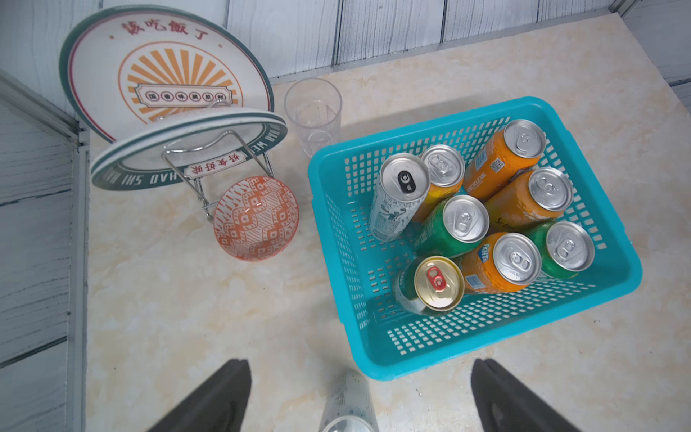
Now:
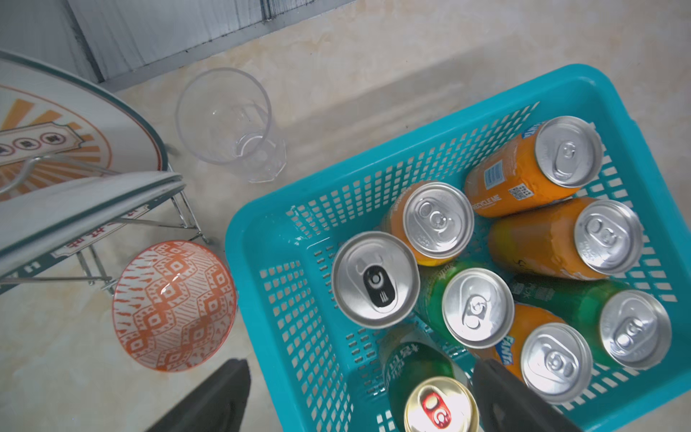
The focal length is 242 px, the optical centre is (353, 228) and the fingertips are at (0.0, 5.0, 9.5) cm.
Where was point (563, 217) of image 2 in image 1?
[523, 178]
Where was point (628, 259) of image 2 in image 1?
[565, 204]
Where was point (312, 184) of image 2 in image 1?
[364, 142]
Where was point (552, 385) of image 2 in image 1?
[515, 273]
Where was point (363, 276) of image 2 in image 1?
[398, 175]
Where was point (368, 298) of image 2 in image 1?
[399, 187]
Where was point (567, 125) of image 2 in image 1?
[523, 124]
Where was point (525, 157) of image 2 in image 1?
[499, 140]
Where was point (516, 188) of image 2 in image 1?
[494, 162]
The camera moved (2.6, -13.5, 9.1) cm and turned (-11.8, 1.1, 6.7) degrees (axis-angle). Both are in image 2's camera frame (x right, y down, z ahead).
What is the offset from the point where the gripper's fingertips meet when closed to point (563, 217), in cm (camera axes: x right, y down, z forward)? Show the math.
Match in image 1: (523, 178)
Lens distortion: small
Corrected for the turn = (523, 178) rotated by (11.8, -1.1, -6.7) degrees = (518, 103)
Disparity in y = 103 - 217 = -114 px
Pixels from centre = 103 - 228 = -125 px
Depth = (focal length * move down - pixels from centre * move ahead) / disparity = (242 * (-13.5) - (-125) * 9.1) / (-114) = (-3267 - (-1137.5)) / (-114) = -2129.5 / (-114) = 18.7 cm
Right of the camera = (x - centre x) * depth / focal length = (563 - 353) * 18.7 / 242 = 16.2 cm
Down from the camera = (y - centre y) * depth / focal length = (217 - 228) * 18.7 / 242 = -0.8 cm
Offset = (right, down, depth) - fingertips = (16.2, -0.8, 18.7) - (0.0, 5.0, 9.5) = (16.2, -5.8, 9.2) cm
Would closing now pinch that exact spot? no
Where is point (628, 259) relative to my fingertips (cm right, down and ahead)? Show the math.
Match in image 1: (565, 204)
Lens distortion: small
Corrected for the turn = (565, 204) rotated by (11.8, -1.1, -6.7) degrees = (561, 127)
Disparity in y = 127 - 259 = -132 px
Pixels from centre = 127 - 228 = -101 px
Depth = (focal length * move down - pixels from centre * move ahead) / disparity = (242 * (-13.5) - (-101) * 9.1) / (-132) = (-3267 - (-919.1)) / (-132) = -2347.9 / (-132) = 17.8 cm
Right of the camera ≈ 20.2 cm
Down from the camera ≈ 2.1 cm
Offset = (right, down, depth) - fingertips = (20.2, 2.1, 17.8) - (0.0, 5.0, 9.5) = (20.2, -2.9, 8.3) cm
Would closing now pinch that exact spot? no
